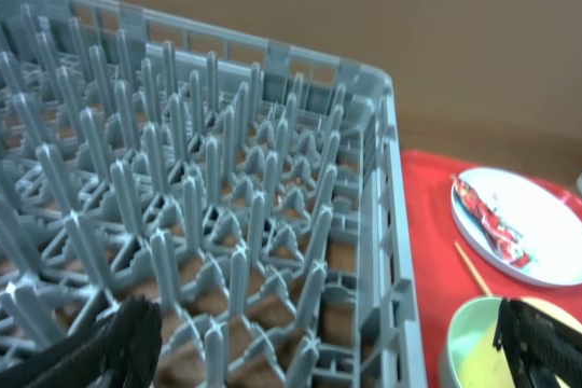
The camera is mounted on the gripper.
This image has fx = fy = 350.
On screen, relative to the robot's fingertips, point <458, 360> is lower.
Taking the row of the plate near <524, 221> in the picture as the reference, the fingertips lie below it.
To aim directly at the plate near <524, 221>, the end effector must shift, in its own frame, down.
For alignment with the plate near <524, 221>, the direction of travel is right.
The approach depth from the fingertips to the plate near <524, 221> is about 32 centimeters.
